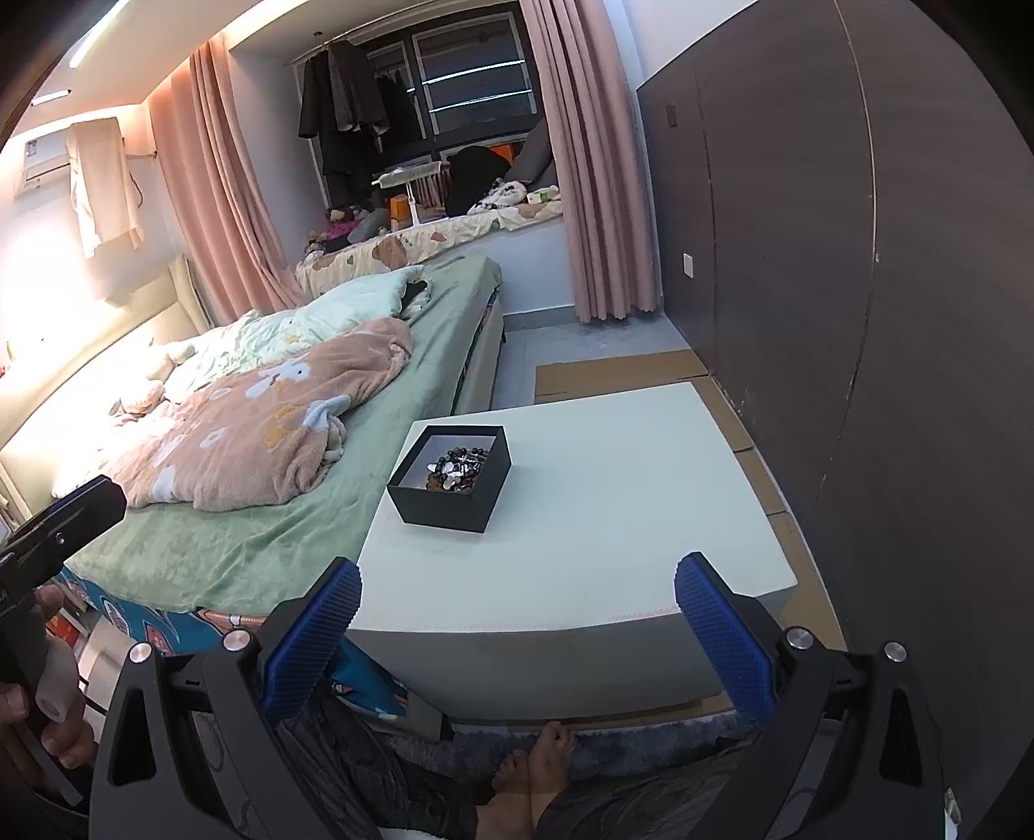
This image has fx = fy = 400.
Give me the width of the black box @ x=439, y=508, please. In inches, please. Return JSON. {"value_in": 5.0}
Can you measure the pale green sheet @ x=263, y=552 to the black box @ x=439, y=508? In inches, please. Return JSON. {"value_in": 11.1}
